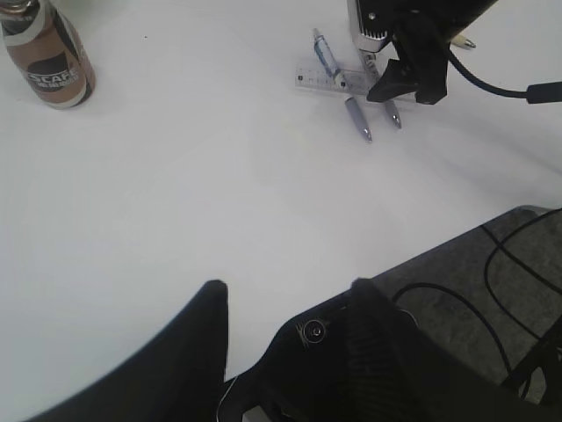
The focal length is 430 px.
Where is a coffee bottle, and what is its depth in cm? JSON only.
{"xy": [44, 44], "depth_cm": 34.0}
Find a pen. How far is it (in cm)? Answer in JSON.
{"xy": [325, 54], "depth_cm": 49.6}
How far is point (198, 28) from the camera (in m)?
0.48
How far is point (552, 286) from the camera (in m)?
1.31
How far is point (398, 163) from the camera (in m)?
0.49
